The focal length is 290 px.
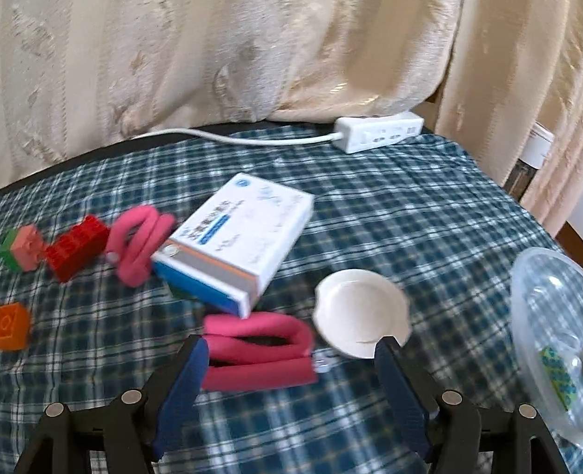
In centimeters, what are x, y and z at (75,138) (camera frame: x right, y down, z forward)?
(-32.0, -15.7, 32.0)

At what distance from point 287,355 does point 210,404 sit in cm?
5.4

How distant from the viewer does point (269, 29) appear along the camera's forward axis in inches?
10.26

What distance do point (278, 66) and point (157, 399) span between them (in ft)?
1.16

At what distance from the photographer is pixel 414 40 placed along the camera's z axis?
0.28 m

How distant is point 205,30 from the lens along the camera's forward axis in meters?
0.26

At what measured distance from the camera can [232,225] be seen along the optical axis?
6.82 inches

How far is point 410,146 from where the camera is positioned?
42.2 cm

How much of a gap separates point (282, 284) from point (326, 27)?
343 mm

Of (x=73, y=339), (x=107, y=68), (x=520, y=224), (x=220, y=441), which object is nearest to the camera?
(x=220, y=441)

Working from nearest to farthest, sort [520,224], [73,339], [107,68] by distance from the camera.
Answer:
[73,339] < [107,68] < [520,224]

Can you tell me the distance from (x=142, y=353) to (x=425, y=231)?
0.27m

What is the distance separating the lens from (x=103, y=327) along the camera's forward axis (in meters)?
0.16

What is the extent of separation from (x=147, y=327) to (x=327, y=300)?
4.78 inches

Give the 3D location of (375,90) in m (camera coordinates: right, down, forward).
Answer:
(0.113, -0.201, 0.343)

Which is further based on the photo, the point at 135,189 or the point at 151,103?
the point at 151,103

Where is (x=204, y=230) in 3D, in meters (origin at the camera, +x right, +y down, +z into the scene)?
(-0.053, -0.005, 0.168)

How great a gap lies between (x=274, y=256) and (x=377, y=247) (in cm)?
11.6

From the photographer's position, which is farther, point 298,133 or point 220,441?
point 298,133

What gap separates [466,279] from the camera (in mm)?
222

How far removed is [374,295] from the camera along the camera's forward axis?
0.18 meters

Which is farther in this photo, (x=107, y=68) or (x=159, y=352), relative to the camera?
(x=107, y=68)

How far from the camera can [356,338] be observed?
157 millimetres
